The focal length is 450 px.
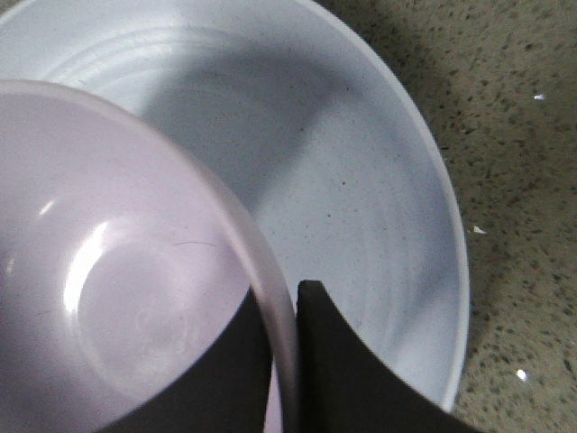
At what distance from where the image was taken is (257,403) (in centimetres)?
6.5

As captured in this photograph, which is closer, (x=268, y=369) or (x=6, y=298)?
(x=268, y=369)

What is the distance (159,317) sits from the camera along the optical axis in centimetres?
14.5

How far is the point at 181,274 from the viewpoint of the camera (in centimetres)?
14.3

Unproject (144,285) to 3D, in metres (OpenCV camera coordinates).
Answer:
(-0.047, 0.027, 0.147)

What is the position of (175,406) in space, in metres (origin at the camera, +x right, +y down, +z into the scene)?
(-0.016, 0.029, 0.063)

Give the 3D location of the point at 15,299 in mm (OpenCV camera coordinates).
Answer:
(-88, 32, 145)

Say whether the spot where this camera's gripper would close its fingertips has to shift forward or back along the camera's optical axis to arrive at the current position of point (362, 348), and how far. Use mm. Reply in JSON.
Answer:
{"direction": "back", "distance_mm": 36}

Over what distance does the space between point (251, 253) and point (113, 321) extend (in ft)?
0.25

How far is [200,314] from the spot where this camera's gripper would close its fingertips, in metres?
0.04

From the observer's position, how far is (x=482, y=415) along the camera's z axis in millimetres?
161

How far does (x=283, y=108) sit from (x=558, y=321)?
12.4 centimetres

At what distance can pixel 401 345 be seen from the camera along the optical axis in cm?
15.4

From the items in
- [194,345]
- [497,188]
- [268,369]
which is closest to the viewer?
[268,369]

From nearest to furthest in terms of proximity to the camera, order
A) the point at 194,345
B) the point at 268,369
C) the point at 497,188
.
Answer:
the point at 268,369 → the point at 194,345 → the point at 497,188

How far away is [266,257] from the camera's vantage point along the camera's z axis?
0.11 metres

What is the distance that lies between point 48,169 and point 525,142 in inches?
6.33

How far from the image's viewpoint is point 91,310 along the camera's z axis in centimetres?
15.0

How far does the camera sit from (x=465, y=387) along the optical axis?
163mm

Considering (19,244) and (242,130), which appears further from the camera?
(242,130)

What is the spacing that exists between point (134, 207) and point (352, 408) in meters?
0.10

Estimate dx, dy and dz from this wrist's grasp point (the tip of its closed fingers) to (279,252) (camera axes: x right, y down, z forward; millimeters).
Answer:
(-3, -11, 47)

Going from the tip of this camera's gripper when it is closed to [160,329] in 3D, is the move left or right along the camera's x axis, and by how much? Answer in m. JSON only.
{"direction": "left", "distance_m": 0.041}

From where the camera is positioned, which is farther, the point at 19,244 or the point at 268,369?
the point at 19,244

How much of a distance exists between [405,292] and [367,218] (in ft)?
0.10

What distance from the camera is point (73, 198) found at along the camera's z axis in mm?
143

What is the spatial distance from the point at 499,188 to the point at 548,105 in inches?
1.33
